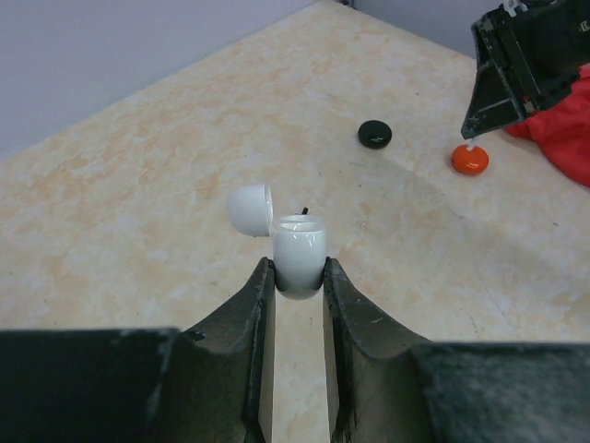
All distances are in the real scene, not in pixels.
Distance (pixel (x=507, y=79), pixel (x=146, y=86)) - 53.9 cm.
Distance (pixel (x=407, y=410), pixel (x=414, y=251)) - 39.4 cm.
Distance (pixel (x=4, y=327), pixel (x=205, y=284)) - 20.4 cm.
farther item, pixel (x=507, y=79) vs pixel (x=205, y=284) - Pixel (x=205, y=284).
